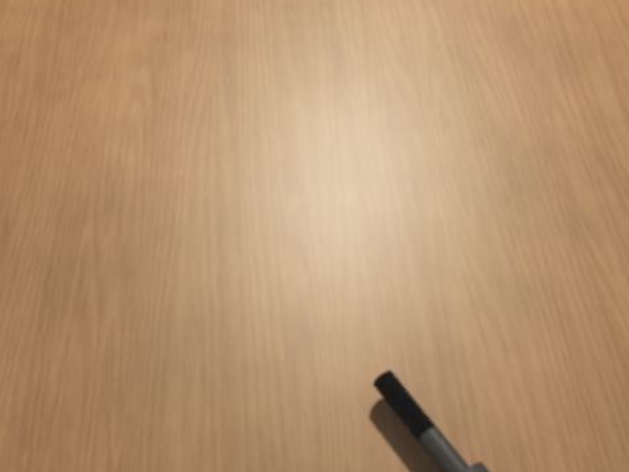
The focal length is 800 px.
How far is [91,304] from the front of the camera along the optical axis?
282mm

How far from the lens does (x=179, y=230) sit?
1.000 ft

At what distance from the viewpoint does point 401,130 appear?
0.345 metres

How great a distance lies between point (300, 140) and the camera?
0.338 metres

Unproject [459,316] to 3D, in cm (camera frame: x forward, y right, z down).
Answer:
(28.7, 5.1, 2.8)

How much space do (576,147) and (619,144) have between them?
18 millimetres

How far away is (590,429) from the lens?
263mm

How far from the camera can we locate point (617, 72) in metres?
0.374

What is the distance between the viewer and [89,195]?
1.031ft

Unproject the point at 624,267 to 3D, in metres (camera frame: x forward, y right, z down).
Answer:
(0.304, 0.113, 0.012)

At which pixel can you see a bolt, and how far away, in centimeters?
(436, 446), 24.4 centimeters

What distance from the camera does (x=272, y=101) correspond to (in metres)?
0.353

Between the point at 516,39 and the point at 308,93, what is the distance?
0.106 meters
